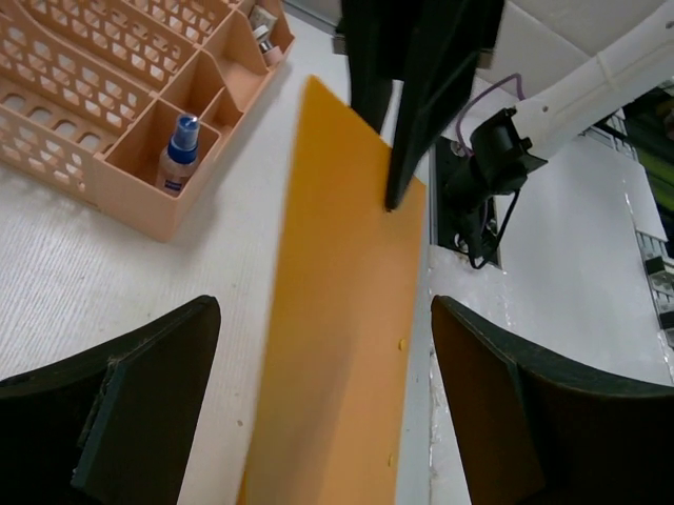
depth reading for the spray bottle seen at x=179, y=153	32.6cm
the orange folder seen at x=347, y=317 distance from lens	14.5cm
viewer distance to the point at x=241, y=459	35.6cm
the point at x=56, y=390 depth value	6.5cm
